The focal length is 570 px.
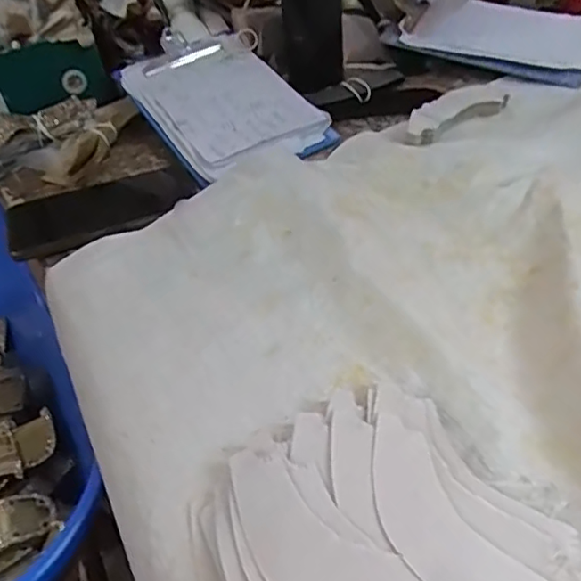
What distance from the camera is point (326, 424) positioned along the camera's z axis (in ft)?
1.017

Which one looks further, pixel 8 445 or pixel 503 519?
pixel 8 445

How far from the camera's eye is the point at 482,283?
404 millimetres

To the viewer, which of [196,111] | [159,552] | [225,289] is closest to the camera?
[159,552]

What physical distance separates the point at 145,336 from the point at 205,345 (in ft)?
0.153

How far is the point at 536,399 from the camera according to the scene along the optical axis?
0.334 m

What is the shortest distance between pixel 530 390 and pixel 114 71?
0.547 meters

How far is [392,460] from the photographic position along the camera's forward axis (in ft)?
0.955

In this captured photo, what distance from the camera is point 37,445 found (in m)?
0.528

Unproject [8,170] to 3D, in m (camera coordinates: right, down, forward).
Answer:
(-0.286, -0.122, 0.582)

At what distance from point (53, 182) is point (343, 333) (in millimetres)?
352

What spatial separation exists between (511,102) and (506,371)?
1.161ft

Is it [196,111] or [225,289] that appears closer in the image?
[225,289]

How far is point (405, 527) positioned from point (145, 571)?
0.142m

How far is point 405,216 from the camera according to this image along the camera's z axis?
465mm

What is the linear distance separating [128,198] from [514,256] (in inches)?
14.46

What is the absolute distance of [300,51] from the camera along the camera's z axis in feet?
2.152

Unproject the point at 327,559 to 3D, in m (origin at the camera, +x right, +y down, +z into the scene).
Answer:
(0.016, 0.119, 0.253)

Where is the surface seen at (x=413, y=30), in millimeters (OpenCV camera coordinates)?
(146, -307, 678)

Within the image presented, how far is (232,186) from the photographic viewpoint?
19.32 inches

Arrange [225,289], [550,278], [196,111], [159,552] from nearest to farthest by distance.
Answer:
[159,552], [550,278], [225,289], [196,111]

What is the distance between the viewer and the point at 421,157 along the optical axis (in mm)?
518
